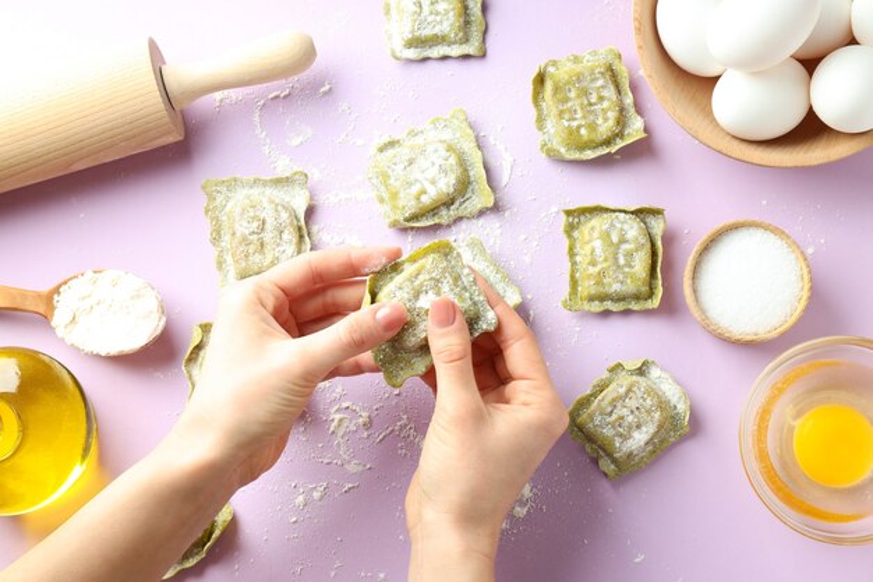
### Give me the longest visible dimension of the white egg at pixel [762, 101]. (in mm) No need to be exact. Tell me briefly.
At its longest, the white egg at pixel [762, 101] measures roughly 53 millimeters.

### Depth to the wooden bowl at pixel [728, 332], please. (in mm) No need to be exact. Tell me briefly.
In camera coordinates, the wooden bowl at pixel [728, 332] has a depth of 736 millimeters.

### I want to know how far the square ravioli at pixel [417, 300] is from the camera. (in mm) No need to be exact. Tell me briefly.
The square ravioli at pixel [417, 300] appears at a camera distance of 674 millimeters.

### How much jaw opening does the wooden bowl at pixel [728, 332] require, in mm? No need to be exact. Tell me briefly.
Measured across, the wooden bowl at pixel [728, 332] comes to 73 millimeters.

